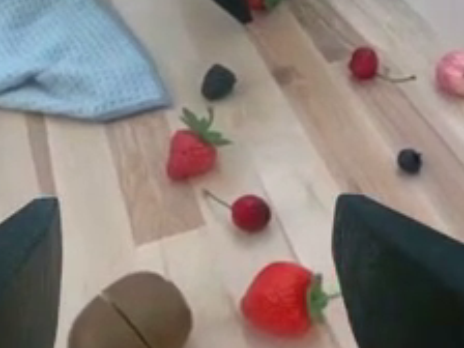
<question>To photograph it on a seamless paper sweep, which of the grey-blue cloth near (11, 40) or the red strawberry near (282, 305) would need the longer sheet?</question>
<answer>the grey-blue cloth</answer>
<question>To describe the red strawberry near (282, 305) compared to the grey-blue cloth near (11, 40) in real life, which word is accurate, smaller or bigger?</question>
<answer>smaller</answer>
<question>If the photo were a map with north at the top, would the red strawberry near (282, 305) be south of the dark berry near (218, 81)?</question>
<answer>yes</answer>
